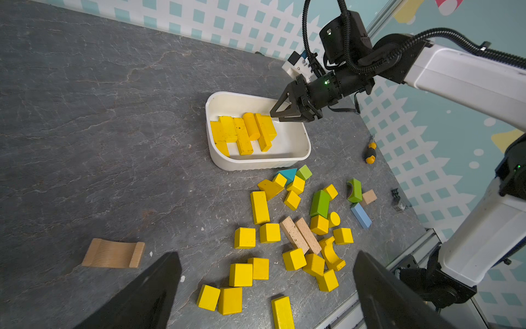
How wide is the yellow cube @ <209, 295>, for grasping purposes (millimetres)? Roughly is fine. Answer in JSON.
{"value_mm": 28}
In terms of distance to the camera, which is greater: the yellow cube @ <209, 295> or the yellow block @ <258, 198>? Answer in JSON.
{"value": "yellow block"}
the depth at the green block @ <320, 199> (millimetres)? Roughly is fine. Answer in JSON.
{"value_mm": 439}
